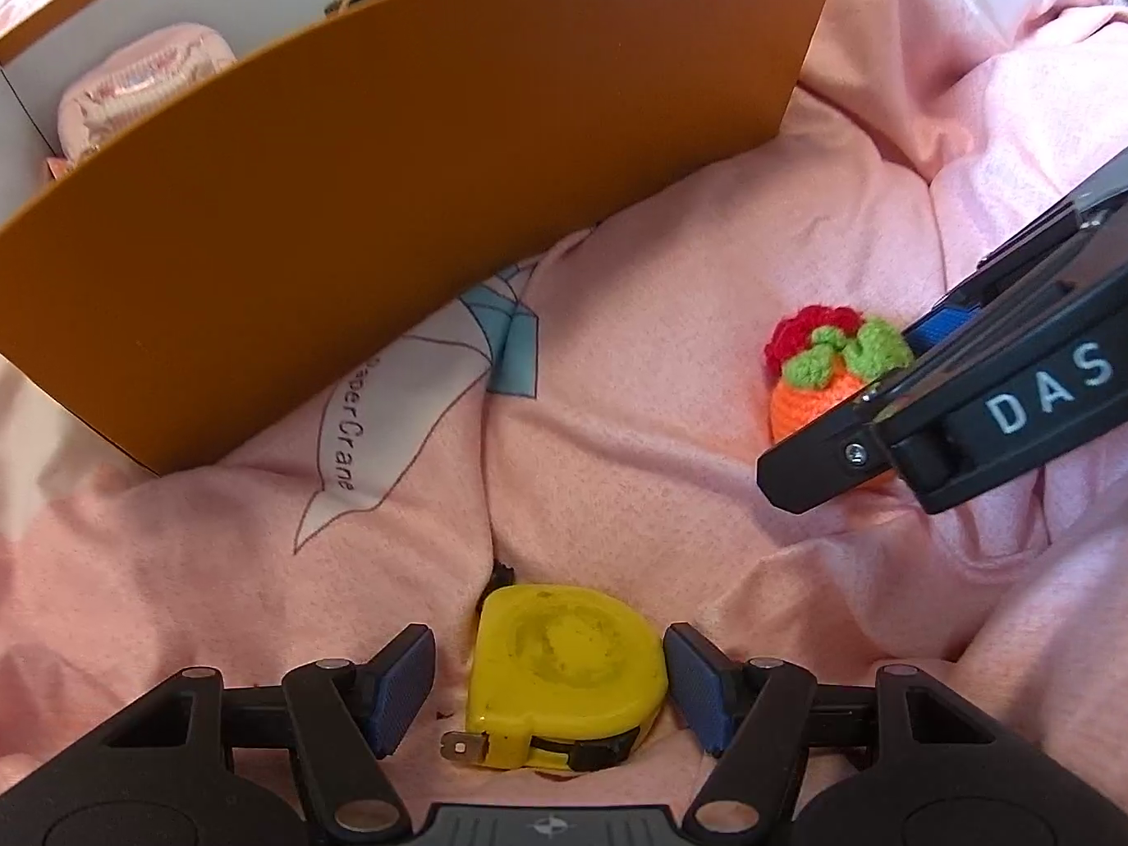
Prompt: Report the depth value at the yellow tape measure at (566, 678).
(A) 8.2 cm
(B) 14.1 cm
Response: (B)

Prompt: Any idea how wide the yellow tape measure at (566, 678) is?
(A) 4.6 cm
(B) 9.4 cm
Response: (A)

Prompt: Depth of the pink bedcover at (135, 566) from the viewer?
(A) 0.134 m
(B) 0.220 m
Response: (A)

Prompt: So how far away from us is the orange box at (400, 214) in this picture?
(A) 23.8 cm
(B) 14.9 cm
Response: (B)

